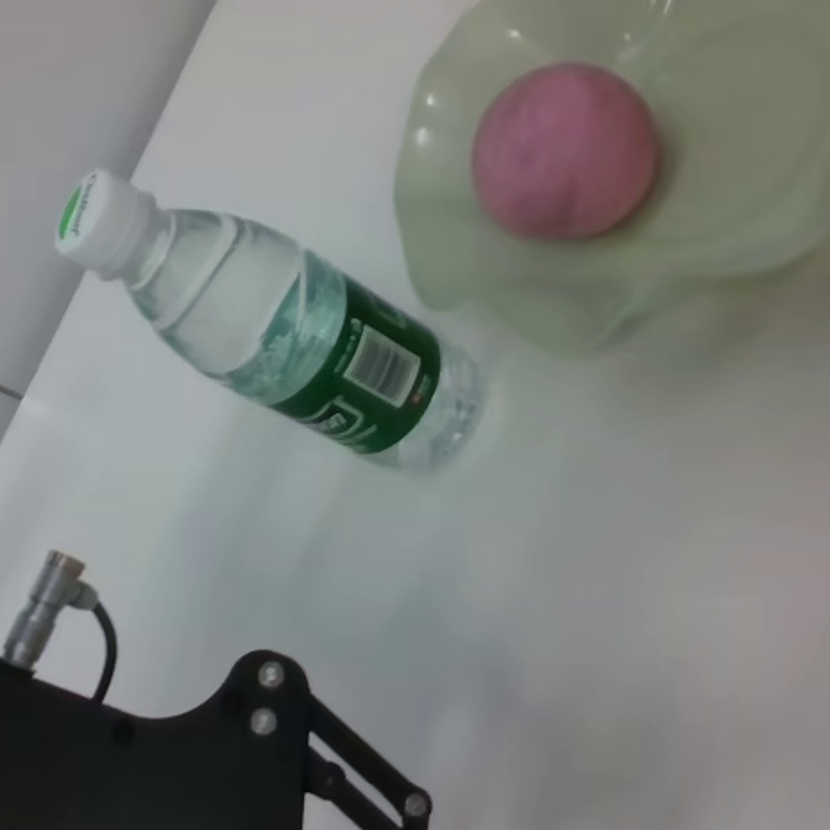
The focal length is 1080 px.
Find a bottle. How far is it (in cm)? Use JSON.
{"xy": [269, 342], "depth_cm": 38.1}
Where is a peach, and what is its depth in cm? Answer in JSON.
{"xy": [562, 149], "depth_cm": 38.5}
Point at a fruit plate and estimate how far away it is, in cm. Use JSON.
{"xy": [725, 233], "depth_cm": 38.1}
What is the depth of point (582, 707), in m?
0.353
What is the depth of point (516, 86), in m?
0.403
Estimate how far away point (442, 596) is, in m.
0.415
